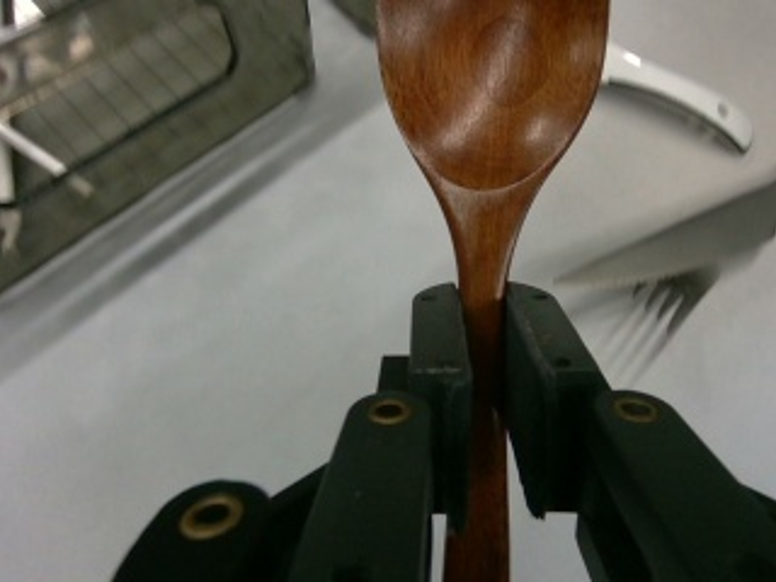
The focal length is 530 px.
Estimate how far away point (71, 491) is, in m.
0.158
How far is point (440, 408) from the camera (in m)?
0.074
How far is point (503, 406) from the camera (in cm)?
9.7
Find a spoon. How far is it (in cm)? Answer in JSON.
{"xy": [491, 64], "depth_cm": 8.7}
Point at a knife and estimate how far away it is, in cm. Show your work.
Location: (731, 229)
Endpoints: (752, 191), (773, 235)
Size in pixels = √((773 − 752)² + (235 − 191)²) = 49 px
Actual size ≈ 1.9 cm
Depth = focal length × actual size ÷ size in pixels = 530 × 1.9 ÷ 49 = 20.6 cm
